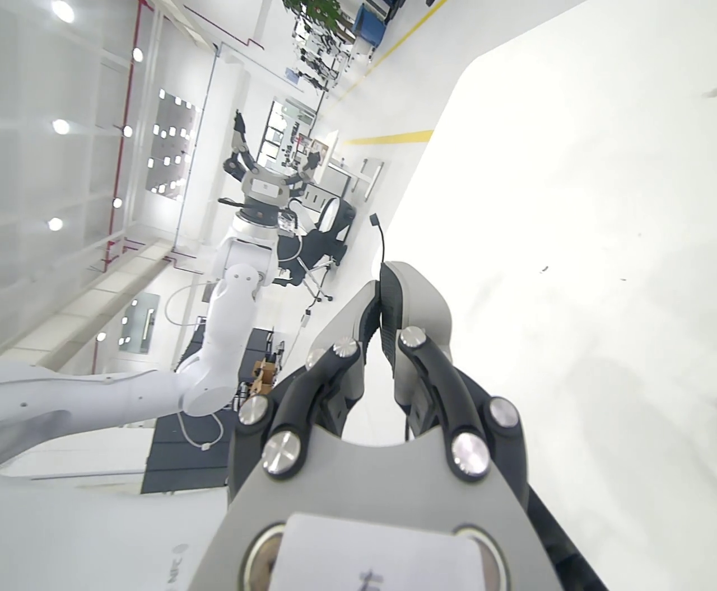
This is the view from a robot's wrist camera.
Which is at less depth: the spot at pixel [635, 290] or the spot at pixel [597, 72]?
The spot at pixel [635, 290].
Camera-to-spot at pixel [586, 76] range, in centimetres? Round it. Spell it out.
Thirty-four centimetres.
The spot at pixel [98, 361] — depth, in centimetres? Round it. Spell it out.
Five hundred twenty-two centimetres.
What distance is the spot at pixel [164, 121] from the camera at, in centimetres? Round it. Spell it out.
Five hundred sixty-five centimetres.
